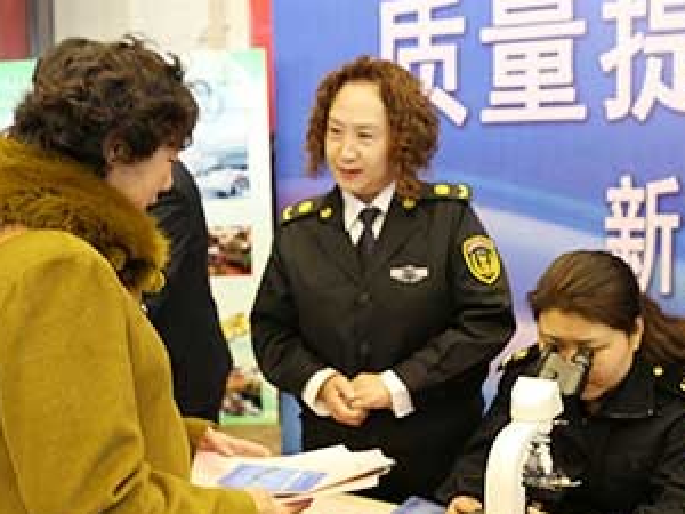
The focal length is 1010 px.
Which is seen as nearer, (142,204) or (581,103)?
(142,204)

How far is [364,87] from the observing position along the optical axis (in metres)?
1.97

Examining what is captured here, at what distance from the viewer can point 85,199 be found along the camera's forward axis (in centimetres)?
113

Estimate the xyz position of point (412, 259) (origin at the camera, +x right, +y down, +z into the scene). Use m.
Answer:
(0.13, 0.00, 1.96)

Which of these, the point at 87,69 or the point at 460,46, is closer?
the point at 87,69

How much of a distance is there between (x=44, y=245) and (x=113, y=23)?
4.11m

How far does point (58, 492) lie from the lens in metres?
1.03

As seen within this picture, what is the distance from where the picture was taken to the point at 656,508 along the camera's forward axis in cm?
150

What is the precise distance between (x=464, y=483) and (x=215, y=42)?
3231mm

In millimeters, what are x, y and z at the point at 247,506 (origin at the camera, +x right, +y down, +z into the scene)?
(-114, 298, 1206)

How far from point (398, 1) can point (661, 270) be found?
120 cm

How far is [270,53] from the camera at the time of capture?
12.0ft

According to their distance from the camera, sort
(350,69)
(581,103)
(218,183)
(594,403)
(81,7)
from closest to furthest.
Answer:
(594,403)
(350,69)
(581,103)
(218,183)
(81,7)

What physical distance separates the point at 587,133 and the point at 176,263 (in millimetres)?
1373

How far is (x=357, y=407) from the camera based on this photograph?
187cm

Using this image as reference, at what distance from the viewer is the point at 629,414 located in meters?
1.57

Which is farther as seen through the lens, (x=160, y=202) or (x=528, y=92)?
(x=528, y=92)

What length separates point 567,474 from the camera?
1.63m

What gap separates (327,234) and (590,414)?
66 centimetres

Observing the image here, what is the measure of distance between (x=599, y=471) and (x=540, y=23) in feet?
6.10

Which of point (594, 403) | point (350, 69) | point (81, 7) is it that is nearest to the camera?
point (594, 403)

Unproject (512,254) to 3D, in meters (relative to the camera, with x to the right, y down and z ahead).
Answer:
(0.54, -0.01, 3.26)

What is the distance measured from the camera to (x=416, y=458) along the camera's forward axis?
196 cm
